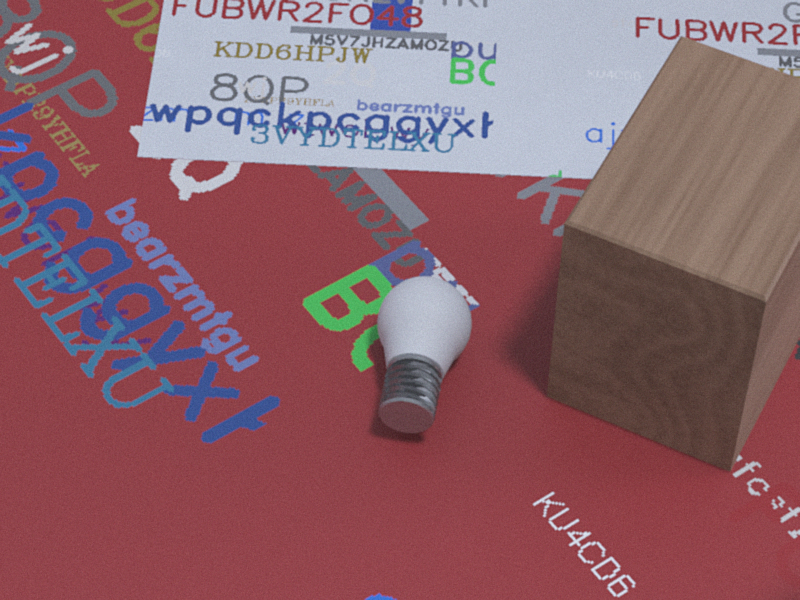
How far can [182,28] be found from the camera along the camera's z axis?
25.80 inches

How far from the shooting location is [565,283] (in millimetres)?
540

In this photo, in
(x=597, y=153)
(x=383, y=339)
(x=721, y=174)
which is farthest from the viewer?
(x=597, y=153)

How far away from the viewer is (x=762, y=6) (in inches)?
26.11

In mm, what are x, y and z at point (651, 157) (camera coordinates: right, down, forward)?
(58, -33, 537)

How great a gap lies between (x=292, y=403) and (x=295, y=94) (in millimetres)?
105

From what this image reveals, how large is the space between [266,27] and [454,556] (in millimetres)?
182

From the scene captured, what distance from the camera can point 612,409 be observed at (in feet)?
1.858

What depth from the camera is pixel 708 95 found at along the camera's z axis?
0.549 meters

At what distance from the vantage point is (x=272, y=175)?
2.038 ft

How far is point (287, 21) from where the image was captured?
65.7cm

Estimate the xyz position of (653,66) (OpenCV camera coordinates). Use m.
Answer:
(0.070, -0.065, 0.648)

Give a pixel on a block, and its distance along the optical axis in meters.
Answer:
[686, 259], 0.517 meters

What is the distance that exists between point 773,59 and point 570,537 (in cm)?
17.0

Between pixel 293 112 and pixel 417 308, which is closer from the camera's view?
pixel 417 308

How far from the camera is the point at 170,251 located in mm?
604

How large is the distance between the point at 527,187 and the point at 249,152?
75 mm

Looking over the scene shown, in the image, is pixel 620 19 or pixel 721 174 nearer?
pixel 721 174
